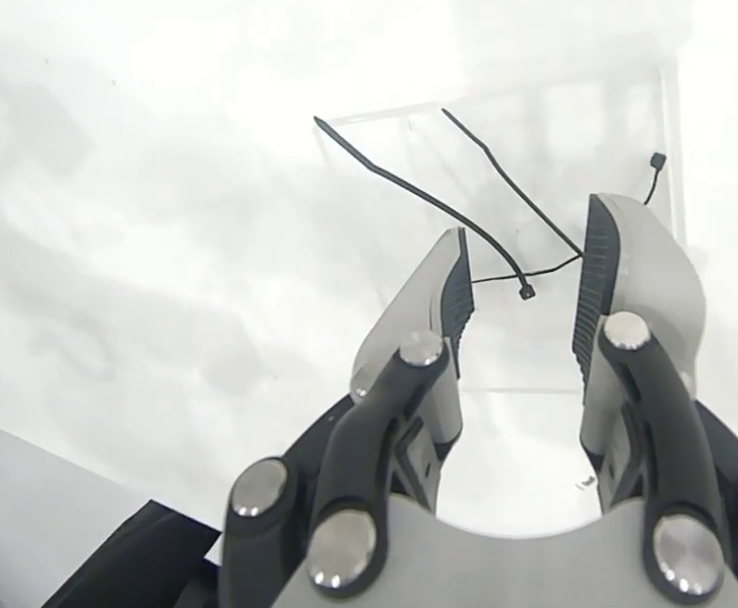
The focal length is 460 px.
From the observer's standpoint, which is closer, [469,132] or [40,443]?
[469,132]

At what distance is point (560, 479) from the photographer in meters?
0.209

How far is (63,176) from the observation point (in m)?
0.260

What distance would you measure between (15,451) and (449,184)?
2.914 meters

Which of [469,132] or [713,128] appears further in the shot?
[469,132]

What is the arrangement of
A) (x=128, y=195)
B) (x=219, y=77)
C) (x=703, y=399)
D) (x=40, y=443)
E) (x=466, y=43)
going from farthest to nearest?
(x=40, y=443)
(x=128, y=195)
(x=219, y=77)
(x=703, y=399)
(x=466, y=43)

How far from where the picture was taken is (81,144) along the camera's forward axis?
0.794ft

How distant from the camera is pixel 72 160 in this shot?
0.251m

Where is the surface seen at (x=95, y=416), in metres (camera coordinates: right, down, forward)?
(-0.165, 0.067, 0.390)

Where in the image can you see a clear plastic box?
[670, 133]

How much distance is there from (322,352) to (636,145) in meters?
0.174

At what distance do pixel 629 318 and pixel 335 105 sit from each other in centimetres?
13.0

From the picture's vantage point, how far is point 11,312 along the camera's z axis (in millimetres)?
358

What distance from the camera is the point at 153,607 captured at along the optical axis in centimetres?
90.5

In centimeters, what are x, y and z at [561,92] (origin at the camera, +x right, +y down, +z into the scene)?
(5.7, -6.4, 12.0)

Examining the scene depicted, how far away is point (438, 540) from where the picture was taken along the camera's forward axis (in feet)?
0.211

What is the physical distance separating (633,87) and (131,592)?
0.982 metres

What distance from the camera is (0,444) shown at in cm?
266.9
